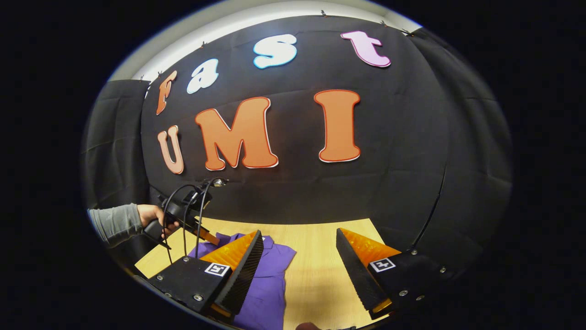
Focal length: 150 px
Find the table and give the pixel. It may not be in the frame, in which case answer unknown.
(320, 274)

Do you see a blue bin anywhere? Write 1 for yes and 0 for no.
0

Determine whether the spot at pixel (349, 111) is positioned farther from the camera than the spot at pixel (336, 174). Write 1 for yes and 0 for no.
0

